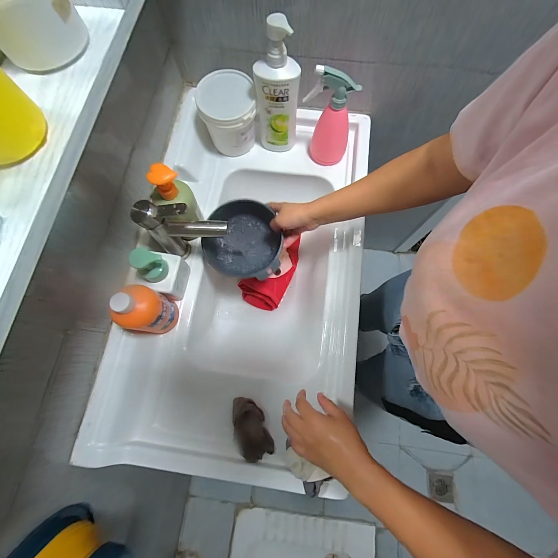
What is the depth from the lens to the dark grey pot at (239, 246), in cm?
56.4
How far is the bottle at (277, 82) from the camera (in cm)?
53.7
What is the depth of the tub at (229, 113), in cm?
60.5
